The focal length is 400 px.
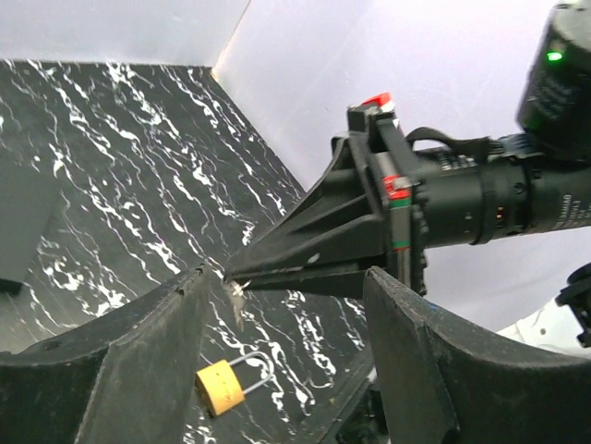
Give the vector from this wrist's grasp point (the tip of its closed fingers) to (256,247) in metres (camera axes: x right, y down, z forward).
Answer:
(-0.016, -0.006, 0.056)

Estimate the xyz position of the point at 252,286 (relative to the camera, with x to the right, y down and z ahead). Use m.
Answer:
(-0.021, 0.032, 0.198)

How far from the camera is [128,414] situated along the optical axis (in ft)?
0.24

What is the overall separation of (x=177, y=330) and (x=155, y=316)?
0.051 feet

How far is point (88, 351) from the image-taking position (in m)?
0.07

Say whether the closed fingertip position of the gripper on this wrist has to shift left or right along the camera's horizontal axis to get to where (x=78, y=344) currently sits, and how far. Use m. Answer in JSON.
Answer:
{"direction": "left", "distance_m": 0.037}

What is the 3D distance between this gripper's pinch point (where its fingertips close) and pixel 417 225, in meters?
0.07

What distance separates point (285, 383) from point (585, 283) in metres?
0.39

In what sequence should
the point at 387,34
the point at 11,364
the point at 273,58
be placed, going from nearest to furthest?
the point at 11,364, the point at 387,34, the point at 273,58

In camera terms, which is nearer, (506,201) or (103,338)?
(103,338)

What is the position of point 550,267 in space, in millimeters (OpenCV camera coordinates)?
(448, 80, 698)

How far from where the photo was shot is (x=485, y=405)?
55 mm

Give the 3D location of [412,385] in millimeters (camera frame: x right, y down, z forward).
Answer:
(26, 36, 87)

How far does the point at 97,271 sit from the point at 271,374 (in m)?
0.27

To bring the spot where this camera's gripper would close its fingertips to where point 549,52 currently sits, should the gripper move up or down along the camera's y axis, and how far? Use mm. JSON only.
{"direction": "up", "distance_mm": 87}

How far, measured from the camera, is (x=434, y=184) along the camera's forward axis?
0.20 meters

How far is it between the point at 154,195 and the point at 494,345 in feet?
2.01

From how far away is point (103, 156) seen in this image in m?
0.61

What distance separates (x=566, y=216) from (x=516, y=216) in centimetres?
2.5

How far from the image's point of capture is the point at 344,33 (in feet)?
2.56

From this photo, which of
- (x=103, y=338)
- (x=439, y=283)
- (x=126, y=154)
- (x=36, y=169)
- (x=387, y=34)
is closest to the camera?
(x=103, y=338)

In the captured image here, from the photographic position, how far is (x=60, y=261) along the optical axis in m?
0.48

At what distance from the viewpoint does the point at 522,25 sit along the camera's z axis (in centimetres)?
62.4

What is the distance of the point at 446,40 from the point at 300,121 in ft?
1.09

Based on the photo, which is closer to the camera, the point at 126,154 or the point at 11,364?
the point at 11,364

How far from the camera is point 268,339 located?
0.59 metres
